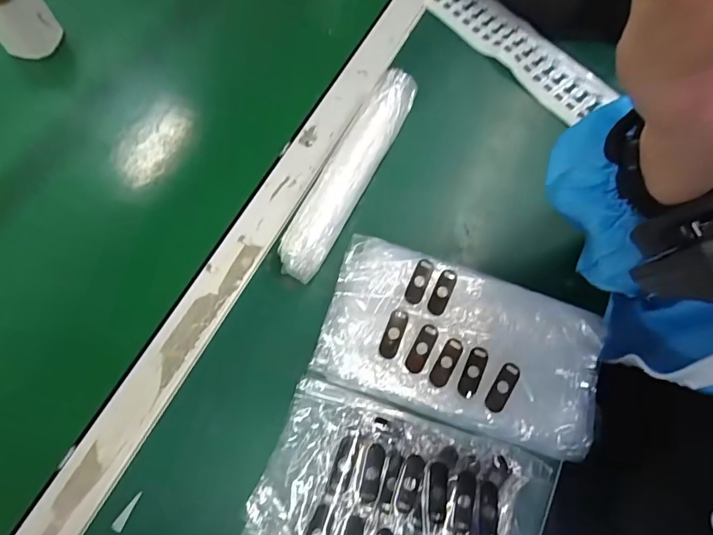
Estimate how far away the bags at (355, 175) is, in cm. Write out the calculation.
Edges: (405, 72), (288, 275)
True size: about 22.0 cm
Apparent size = sqrt((405 - 288)^2 + (275 - 72)^2) = 234 px
Focal length: about 430 px
Depth = focal length * true size / apparent size = 430 * 22.0 / 234 = 40.4 cm
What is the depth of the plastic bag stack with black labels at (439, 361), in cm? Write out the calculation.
Edges: (329, 305), (595, 395)
True size: about 22.9 cm
Apparent size = sqrt((595 - 329)^2 + (395 - 305)^2) = 281 px
Depth = focal length * true size / apparent size = 430 * 22.9 / 281 = 35.0 cm
